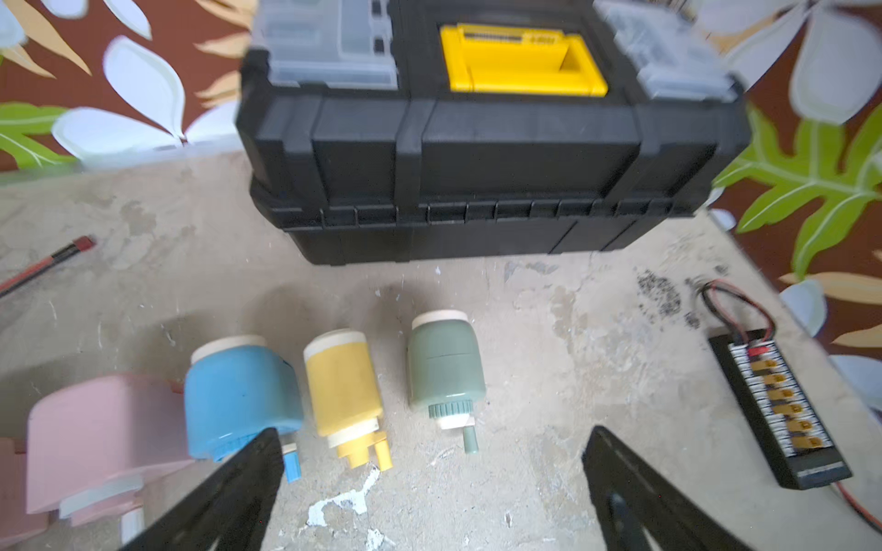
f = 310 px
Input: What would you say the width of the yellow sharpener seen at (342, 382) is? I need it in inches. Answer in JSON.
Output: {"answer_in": 1.8}
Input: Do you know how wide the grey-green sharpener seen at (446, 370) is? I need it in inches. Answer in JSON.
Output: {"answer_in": 2.3}
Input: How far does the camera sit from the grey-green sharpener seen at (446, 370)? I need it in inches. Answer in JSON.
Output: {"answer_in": 8.9}
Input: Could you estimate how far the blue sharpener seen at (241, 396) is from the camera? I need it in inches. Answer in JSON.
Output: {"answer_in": 8.0}
